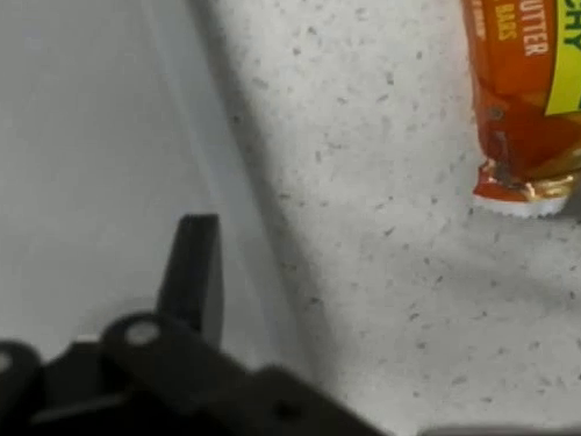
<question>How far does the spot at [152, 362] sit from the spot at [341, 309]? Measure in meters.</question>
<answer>about 0.162 meters</answer>
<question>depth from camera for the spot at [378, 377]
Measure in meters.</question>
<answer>about 0.277 meters</answer>
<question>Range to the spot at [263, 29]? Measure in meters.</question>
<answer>about 0.223 meters</answer>
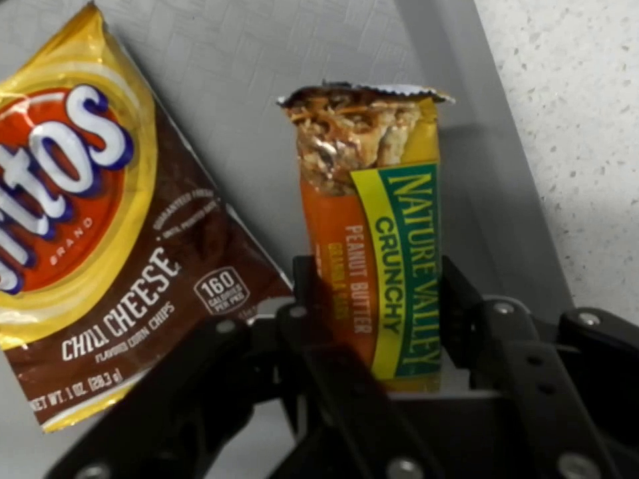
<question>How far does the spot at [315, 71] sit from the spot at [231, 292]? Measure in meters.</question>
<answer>about 0.091 meters</answer>
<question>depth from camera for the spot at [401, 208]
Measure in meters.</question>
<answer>about 0.137 meters</answer>
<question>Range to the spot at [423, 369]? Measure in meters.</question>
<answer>about 0.154 meters</answer>
